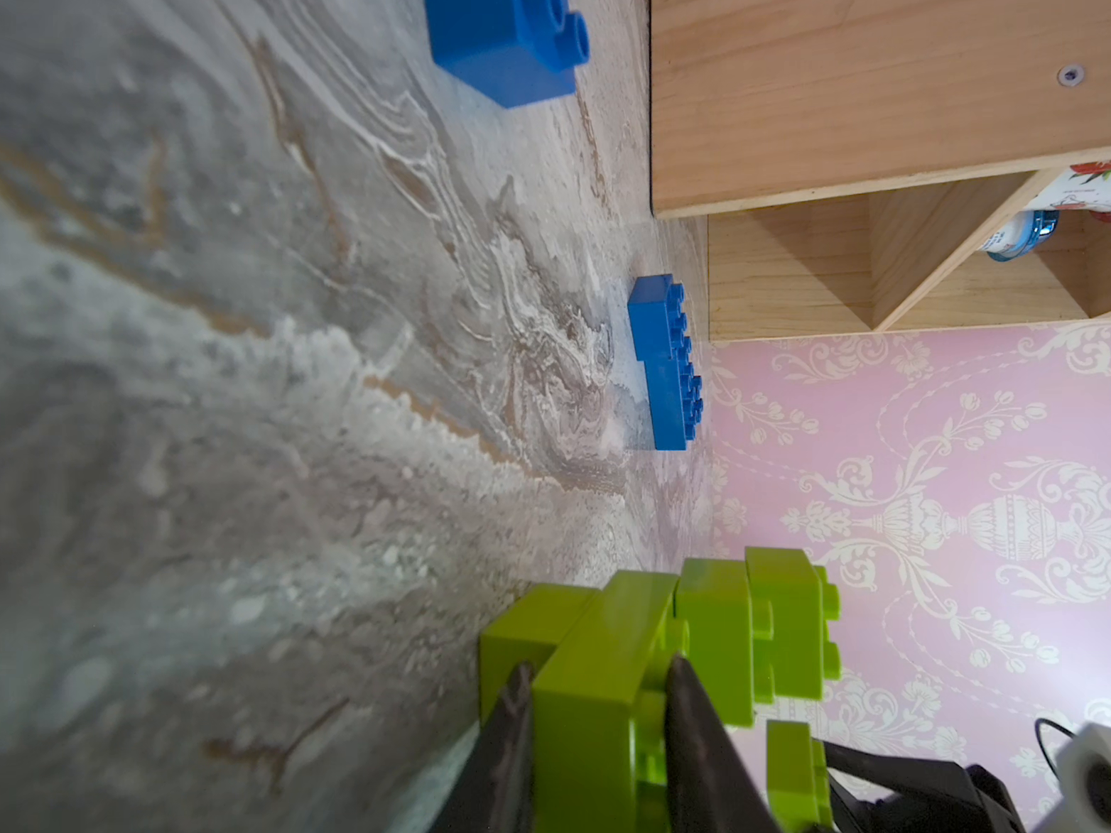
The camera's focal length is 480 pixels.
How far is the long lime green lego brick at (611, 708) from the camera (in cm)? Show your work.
Actual size ≈ 2.3 cm
Edges: (534, 708), (664, 708)
Size in pixels = 664 - 534 = 130 px
Depth = focal length · actual size / size in pixels = 480 · 2.3 / 130 = 8.5 cm
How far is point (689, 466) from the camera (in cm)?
45.1
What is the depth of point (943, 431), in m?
0.662
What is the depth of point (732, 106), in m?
0.283
